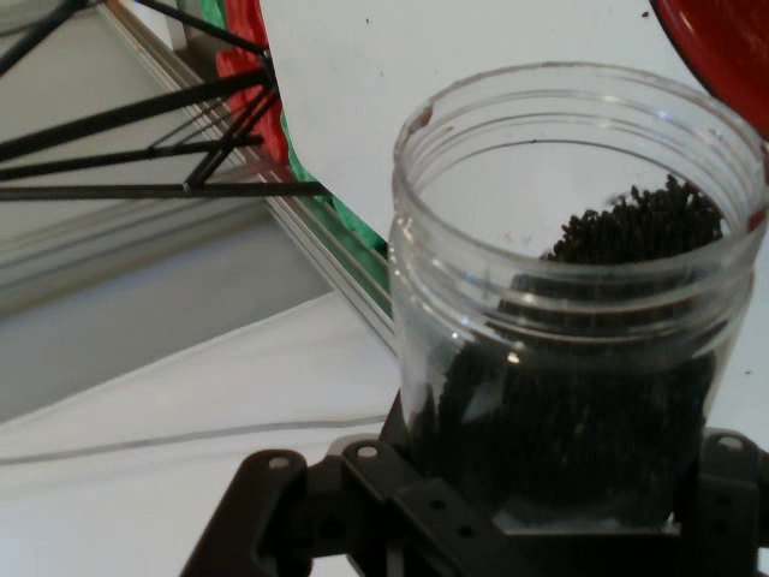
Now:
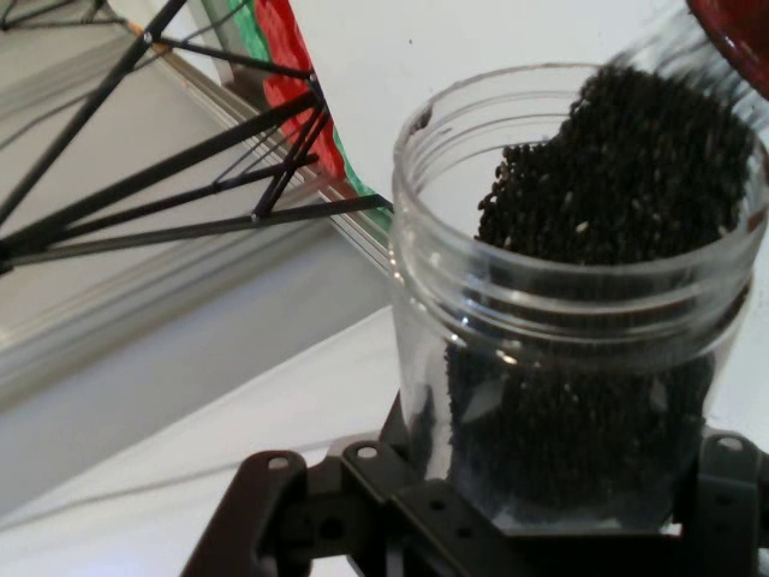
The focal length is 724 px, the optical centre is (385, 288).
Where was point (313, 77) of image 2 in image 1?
[266, 53]
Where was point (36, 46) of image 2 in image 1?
out of view
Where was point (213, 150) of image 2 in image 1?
[152, 112]
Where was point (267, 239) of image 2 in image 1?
[199, 216]
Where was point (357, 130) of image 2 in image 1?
[305, 113]
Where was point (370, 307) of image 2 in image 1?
[295, 296]
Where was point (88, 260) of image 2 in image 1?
[3, 209]
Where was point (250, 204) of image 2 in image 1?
[184, 174]
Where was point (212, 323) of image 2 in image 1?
[127, 292]
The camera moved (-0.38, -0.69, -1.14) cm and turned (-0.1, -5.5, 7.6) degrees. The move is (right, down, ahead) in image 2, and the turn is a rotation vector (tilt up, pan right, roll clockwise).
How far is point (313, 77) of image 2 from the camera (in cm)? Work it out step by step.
In image 1: (266, 53)
Lens distortion: small
With the camera's turn undone = (266, 53) rotated by (0.1, 5.5, -7.6) degrees = (307, 68)
Disparity in y = 68 - 77 = -9 px, too small to triangulate
Depth by eye ≈ 88.5 cm
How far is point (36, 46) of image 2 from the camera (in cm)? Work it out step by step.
In image 1: out of view, so can't triangulate
Depth by eye ≈ 253.3 cm
